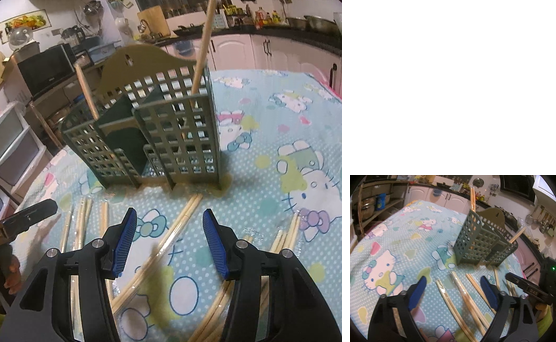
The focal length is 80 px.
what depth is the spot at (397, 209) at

~856mm

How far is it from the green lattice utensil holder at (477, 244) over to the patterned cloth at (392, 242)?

~206mm

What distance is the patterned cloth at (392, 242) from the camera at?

~158mm

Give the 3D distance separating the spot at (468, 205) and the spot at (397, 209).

~1293mm

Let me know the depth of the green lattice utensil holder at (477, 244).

~161mm

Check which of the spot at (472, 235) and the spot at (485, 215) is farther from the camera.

the spot at (485, 215)

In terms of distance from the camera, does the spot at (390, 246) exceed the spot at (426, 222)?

no

